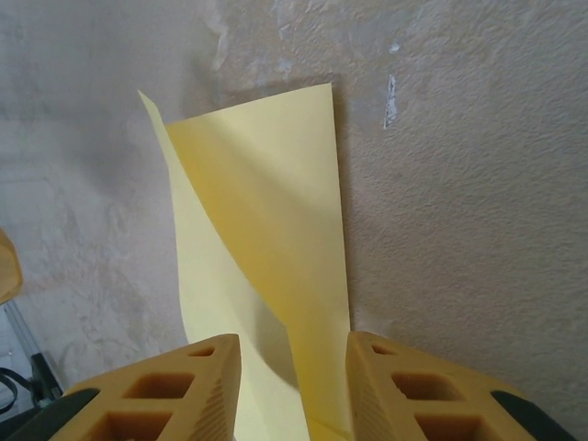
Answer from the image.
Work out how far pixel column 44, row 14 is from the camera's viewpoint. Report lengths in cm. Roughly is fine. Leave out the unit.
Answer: 25
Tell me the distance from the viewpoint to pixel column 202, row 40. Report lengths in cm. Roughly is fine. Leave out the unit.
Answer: 13
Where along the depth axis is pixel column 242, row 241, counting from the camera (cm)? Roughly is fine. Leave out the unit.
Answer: 13
